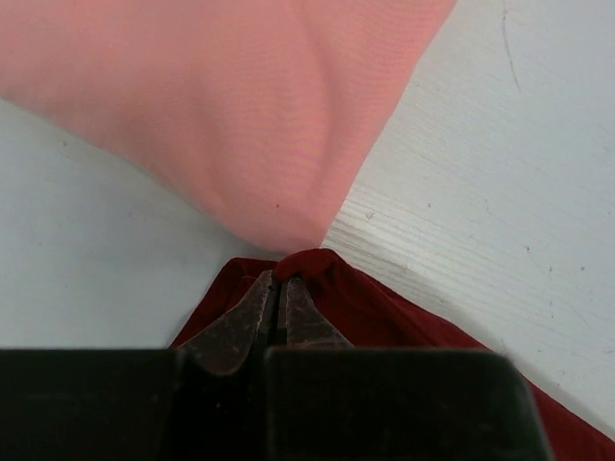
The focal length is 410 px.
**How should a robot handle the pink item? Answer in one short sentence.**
Pinch a fold or edge of the soft fabric and lift it slowly so it doesn't slip or snag.

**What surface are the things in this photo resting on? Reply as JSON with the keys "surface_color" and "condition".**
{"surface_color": "white", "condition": "flat, with small specks and scuff marks"}

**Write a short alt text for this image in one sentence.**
A dark gripper at a piece of dark red fabric, with a pink piece of fabric nearby on a white surface.

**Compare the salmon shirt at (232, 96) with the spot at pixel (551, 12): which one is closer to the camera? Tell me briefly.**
The salmon shirt at (232, 96), I think.

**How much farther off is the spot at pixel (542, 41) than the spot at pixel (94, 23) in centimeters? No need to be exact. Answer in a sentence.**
Depth difference is 7 centimetres.

